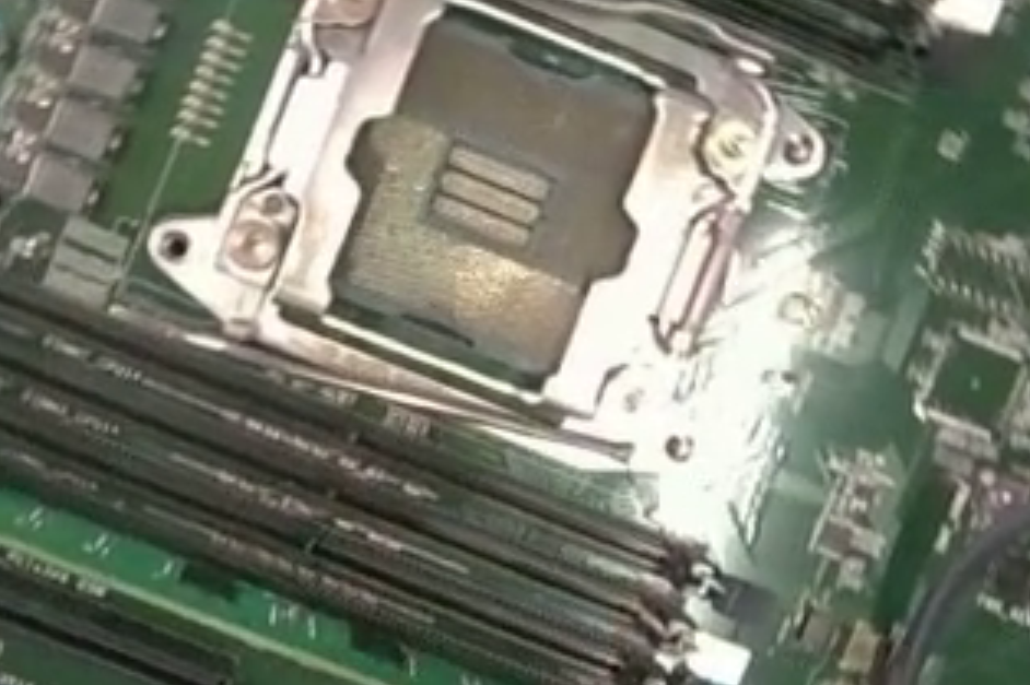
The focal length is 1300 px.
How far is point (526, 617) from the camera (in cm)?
22.3
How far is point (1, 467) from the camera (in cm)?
22.3
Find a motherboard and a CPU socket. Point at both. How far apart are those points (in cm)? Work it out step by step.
Motherboard: pixel (326, 158), depth ~ 21.6 cm
CPU socket: pixel (480, 217), depth ~ 22.3 cm
Offset across the image ~ 2.8 cm
Depth offset = 22.3 - 21.6 = 0.7 cm
Straight-line distance = sqrt(offset across the image**2 + depth offset**2) = sqrt(2.8**2 + 0.7**2) = 2.9 cm
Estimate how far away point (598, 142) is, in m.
0.223
